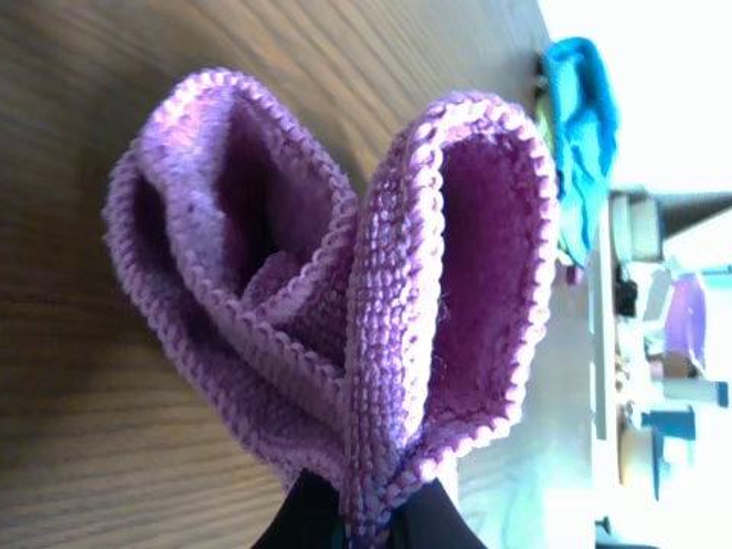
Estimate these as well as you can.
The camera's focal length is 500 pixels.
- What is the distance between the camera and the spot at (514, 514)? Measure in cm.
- 40.4 centimetres.
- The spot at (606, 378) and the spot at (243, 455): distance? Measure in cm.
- 111.2 centimetres.
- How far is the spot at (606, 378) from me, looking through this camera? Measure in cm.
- 109.0 centimetres.
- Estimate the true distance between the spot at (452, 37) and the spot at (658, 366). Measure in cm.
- 167.1 centimetres.
